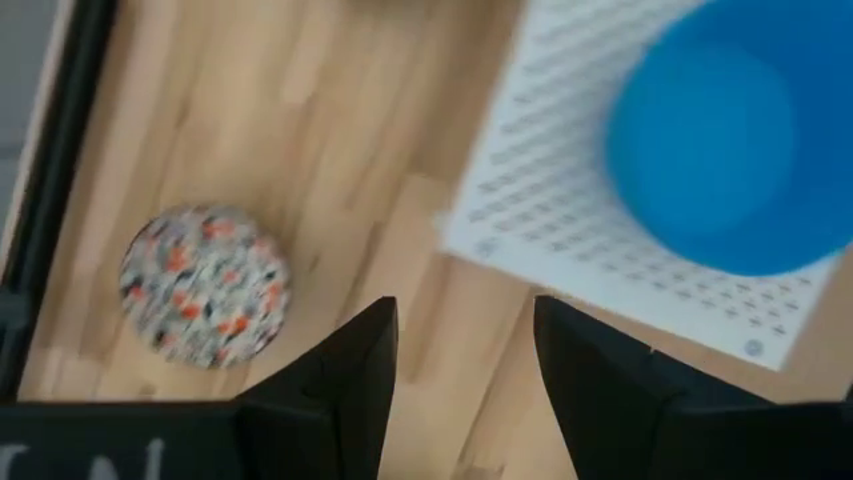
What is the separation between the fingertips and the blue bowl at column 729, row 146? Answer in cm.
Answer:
19.2 centimeters
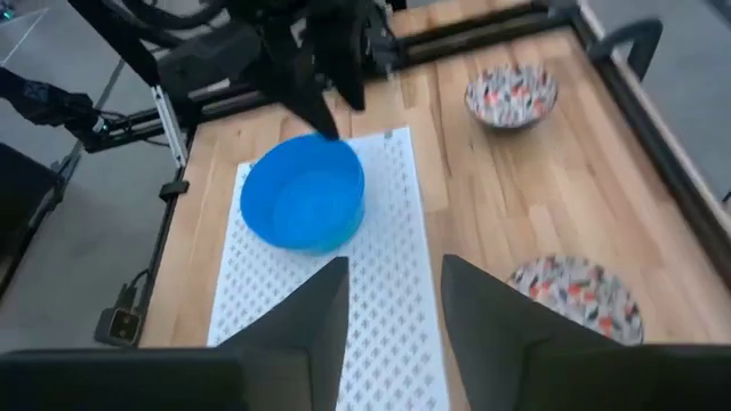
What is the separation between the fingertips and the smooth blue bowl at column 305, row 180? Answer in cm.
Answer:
30.0 centimeters
